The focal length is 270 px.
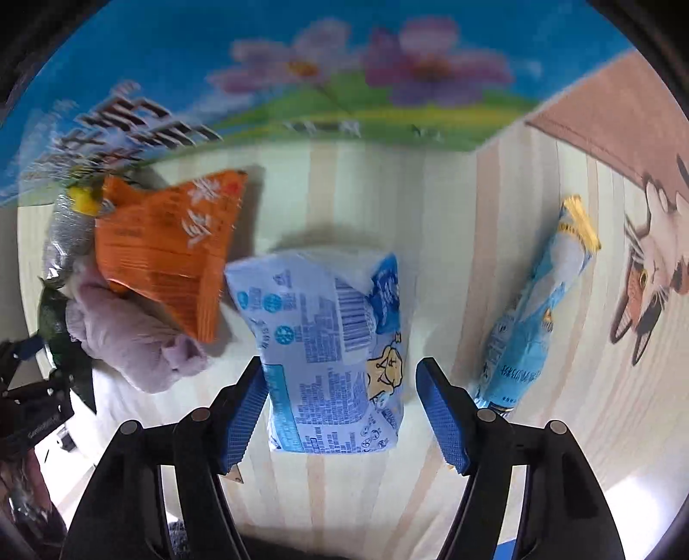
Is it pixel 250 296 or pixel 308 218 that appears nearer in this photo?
pixel 250 296

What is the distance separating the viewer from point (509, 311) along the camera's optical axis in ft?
0.37

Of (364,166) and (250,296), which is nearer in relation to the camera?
(250,296)

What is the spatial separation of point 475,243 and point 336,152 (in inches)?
2.98

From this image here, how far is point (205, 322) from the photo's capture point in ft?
0.34

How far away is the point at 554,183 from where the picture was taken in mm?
100

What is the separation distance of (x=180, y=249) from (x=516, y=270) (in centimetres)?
15.7

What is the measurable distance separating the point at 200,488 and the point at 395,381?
0.09 meters

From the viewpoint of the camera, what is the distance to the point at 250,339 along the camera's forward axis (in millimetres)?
131

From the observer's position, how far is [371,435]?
0.10 metres

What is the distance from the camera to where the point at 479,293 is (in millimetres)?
117

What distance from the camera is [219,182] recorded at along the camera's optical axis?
9.9 cm

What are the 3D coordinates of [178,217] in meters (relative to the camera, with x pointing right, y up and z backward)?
(-0.072, 0.033, -0.097)

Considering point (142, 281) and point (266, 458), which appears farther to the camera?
point (266, 458)

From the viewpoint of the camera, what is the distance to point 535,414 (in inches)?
5.25

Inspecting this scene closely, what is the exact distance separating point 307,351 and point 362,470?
118mm

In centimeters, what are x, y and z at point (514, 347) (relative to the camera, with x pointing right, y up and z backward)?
(8.0, -2.6, -10.3)
